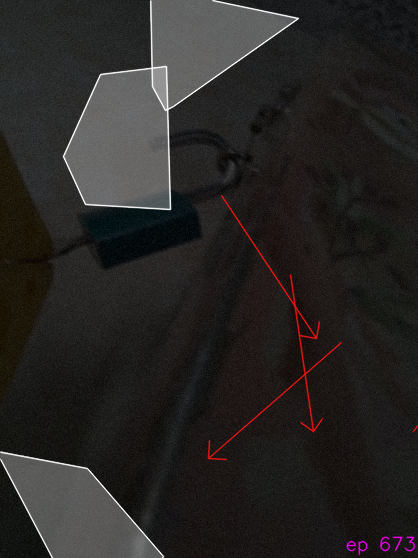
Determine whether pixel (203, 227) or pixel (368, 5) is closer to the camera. Pixel (203, 227) sits closer.
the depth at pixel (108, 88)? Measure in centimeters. 22.7cm, roughly.
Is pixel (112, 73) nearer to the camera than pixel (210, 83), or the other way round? pixel (112, 73)
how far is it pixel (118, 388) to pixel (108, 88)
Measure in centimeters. Around 17.8cm, point to point.
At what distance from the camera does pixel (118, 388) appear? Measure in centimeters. I'd say 12.0cm.
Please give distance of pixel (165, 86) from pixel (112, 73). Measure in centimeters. That's roughly 3.6cm.
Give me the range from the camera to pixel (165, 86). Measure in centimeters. Somewhere near 26.0cm.
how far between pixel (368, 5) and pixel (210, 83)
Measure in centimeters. 45.2cm
